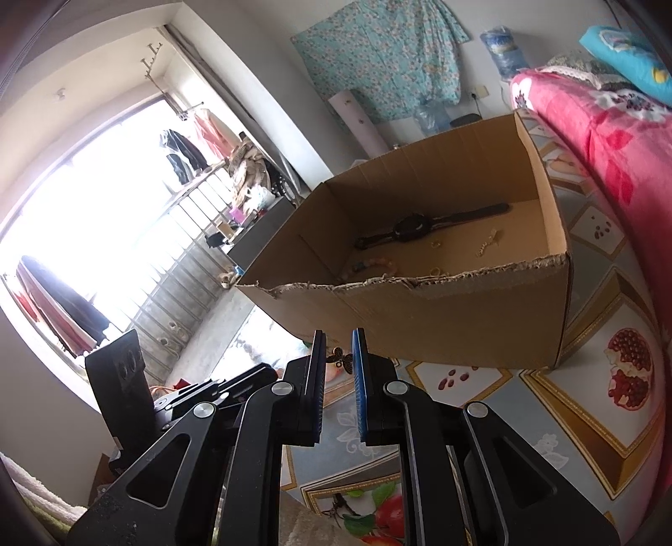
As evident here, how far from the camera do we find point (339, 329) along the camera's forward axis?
0.23 meters

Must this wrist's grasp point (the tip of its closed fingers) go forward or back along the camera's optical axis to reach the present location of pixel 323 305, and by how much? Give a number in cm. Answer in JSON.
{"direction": "forward", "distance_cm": 7.0}

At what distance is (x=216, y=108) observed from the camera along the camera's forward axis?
1.84 meters

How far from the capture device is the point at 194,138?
6.188ft

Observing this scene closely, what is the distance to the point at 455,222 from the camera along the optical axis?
30.4 centimetres

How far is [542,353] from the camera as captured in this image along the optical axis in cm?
12.5

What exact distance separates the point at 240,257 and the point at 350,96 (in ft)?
4.73

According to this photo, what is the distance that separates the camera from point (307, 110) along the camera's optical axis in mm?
1654

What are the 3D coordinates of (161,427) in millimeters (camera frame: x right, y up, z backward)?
(-158, -130, -157)

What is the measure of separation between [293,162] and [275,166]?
0.534 ft

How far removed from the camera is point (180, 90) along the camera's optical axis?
1.92m

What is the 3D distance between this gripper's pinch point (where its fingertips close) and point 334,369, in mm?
156

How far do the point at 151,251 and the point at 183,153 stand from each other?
36.45 inches

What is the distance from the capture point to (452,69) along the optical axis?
1.26 m

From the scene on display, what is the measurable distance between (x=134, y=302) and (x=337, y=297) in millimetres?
2397

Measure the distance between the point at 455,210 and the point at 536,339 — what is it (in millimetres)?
234

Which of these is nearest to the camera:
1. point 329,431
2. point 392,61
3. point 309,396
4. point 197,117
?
point 309,396

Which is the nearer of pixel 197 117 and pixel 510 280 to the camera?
pixel 510 280

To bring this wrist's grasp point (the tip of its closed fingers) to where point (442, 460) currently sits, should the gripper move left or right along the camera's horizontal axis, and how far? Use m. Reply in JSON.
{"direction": "right", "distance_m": 0.024}

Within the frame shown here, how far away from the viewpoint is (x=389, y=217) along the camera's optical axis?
14.89 inches

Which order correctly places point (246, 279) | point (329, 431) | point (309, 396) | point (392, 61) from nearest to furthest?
point (309, 396) → point (329, 431) → point (246, 279) → point (392, 61)

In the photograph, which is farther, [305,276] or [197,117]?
[197,117]

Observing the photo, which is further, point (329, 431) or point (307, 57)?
point (307, 57)

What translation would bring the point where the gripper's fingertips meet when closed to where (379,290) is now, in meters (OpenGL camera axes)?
(0.020, 0.030, -0.018)

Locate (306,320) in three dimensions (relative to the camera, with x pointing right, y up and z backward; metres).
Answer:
(-0.034, -0.040, -0.247)

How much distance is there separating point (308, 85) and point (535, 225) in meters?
2.15

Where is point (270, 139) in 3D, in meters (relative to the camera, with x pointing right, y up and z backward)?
(-0.545, 1.050, -1.712)
